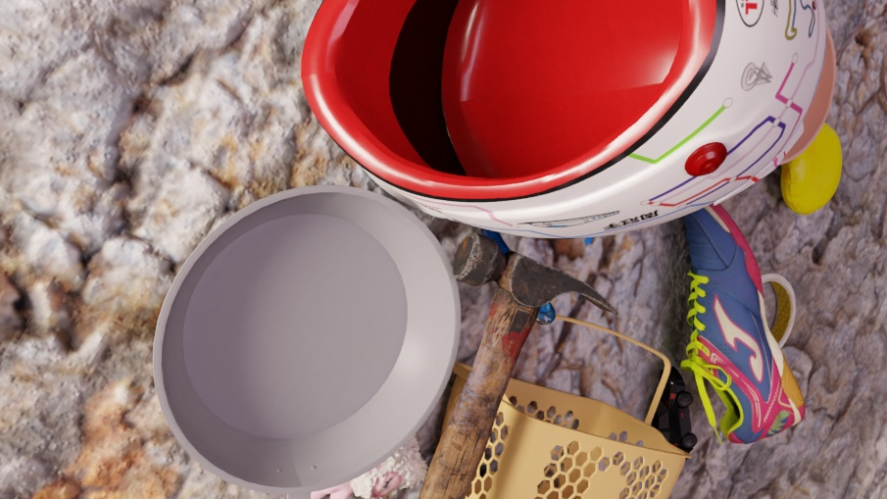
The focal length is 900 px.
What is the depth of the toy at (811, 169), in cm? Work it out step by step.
Opposite edges: (841, 147), (785, 204)
True span: about 7.9 cm
Span in pixels = sqrt((841 - 785)^2 + (204 - 147)^2) = 80 px
Depth = focal length * true span / span in pixels = 900 * 7.9 / 80 = 88.9 cm
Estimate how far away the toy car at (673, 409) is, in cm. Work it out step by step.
Opposite edges: (673, 367), (688, 452)
True span: about 8.3 cm
Span in pixels = sqrt((688 - 673)^2 + (452 - 367)^2) = 86 px
Depth = focal length * true span / span in pixels = 900 * 8.3 / 86 = 86.9 cm
